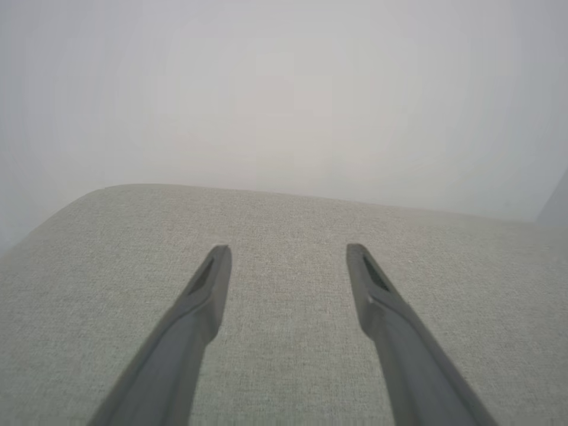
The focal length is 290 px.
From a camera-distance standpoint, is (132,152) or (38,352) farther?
(132,152)

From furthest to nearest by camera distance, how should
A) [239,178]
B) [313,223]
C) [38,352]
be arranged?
1. [239,178]
2. [313,223]
3. [38,352]

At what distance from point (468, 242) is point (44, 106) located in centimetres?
81.7

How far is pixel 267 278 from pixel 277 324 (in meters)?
0.05

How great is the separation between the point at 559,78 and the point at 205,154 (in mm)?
754

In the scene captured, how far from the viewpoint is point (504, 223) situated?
1.500ft

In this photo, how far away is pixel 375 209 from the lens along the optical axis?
44.9 centimetres

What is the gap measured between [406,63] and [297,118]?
0.23 metres

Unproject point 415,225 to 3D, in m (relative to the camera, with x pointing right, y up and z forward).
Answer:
(0.189, -0.018, 0.412)

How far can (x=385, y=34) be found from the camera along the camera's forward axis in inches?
20.02

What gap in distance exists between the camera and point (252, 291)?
280 mm

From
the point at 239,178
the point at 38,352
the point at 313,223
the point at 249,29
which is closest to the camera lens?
the point at 38,352

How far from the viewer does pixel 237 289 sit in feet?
0.92

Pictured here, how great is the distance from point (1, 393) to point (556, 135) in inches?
37.13

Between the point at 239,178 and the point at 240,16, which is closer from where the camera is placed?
the point at 240,16

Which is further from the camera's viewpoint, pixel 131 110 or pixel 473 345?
pixel 131 110

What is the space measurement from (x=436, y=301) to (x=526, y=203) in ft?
2.04

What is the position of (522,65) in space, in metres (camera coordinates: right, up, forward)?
(0.469, 0.290, 0.531)

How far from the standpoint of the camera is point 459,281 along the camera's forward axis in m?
0.31

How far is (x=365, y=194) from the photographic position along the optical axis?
68.4cm

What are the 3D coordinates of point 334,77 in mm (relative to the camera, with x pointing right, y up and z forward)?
(98, 265, 552)

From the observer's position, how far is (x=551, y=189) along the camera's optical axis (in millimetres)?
669

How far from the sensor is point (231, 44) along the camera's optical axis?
52.5 cm
